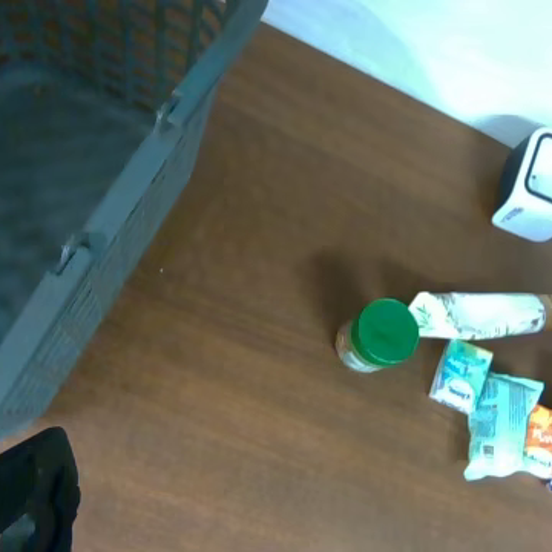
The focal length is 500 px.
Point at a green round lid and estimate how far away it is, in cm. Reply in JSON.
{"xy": [385, 327], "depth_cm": 50.4}
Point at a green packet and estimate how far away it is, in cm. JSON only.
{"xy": [466, 359], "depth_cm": 57.8}
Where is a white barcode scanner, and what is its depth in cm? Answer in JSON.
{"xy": [545, 169], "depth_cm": 64.3}
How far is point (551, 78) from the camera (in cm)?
62.2
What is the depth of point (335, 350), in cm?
57.3
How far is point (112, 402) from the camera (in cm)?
49.3
